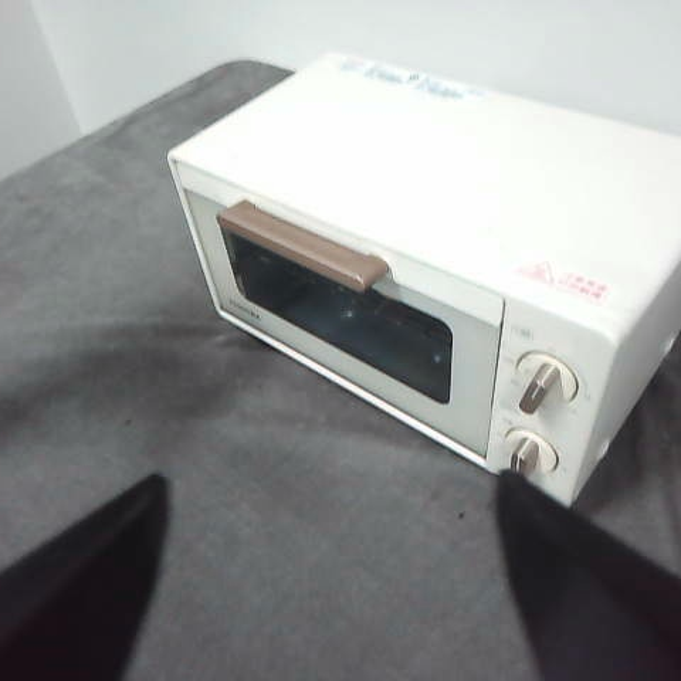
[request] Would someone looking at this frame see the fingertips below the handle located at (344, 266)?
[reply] Yes.
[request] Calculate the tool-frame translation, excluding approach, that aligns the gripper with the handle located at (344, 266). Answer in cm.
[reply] You'd move 0.9 centimetres right and 3.3 centimetres down.
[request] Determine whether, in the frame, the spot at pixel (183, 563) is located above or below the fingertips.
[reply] In the frame, the spot at pixel (183, 563) is below the fingertips.
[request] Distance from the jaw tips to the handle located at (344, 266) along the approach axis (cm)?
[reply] Something like 29.6 centimetres.
